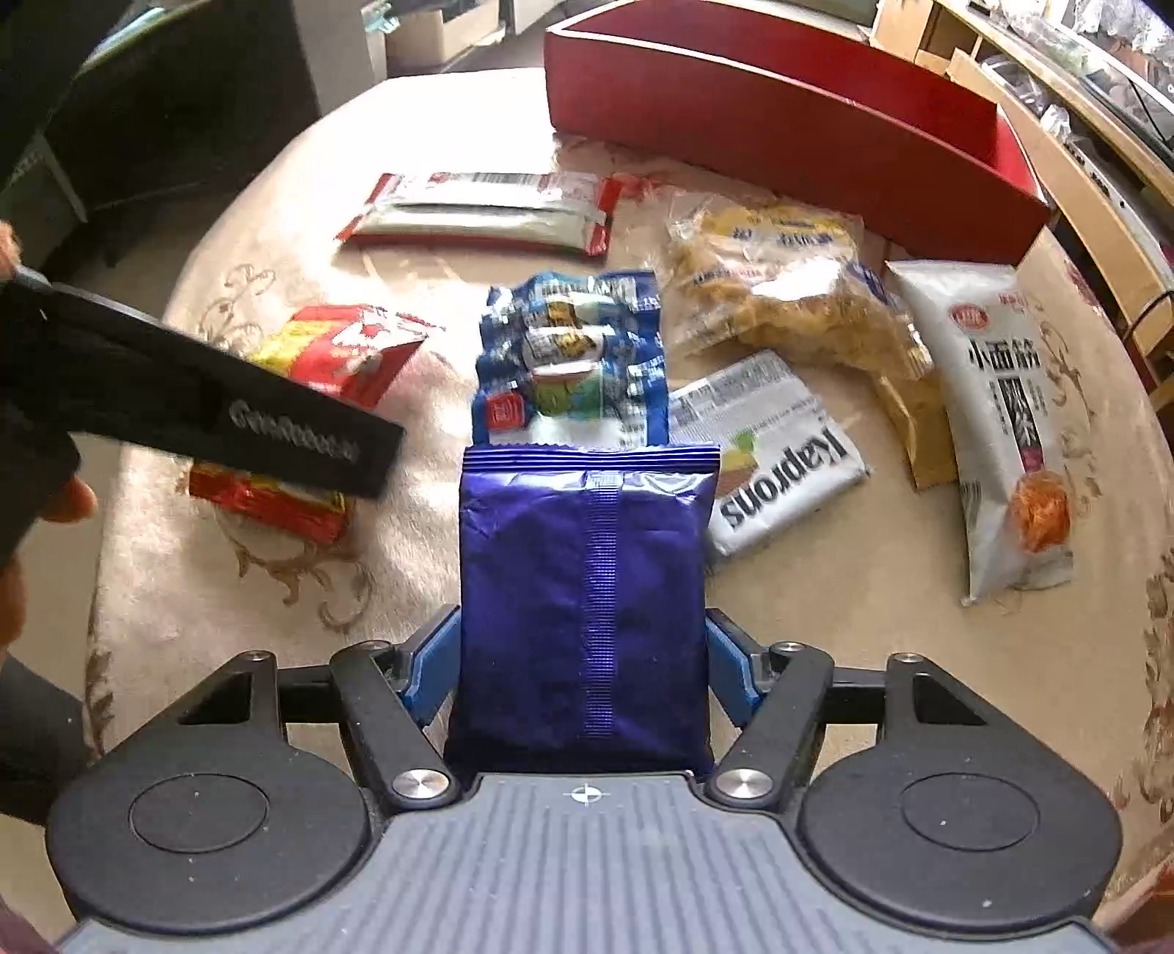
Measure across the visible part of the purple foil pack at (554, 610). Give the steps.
True size ≈ 5.7 cm
Endpoints: (460, 610), (704, 612)
Size in the image = √((704 − 460)² + (612 − 610)²) = 244 px
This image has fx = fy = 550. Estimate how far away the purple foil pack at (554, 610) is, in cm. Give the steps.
Distance from the camera = focal length × true size ÷ size in the image = 550 × 5.7 ÷ 244 = 12.8 cm
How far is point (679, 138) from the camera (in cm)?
24.6
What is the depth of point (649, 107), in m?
0.236
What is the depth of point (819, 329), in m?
0.180
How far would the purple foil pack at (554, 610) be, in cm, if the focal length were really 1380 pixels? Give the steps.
Distance from the camera = focal length × true size ÷ size in the image = 1380 × 5.7 ÷ 244 = 32.2 cm
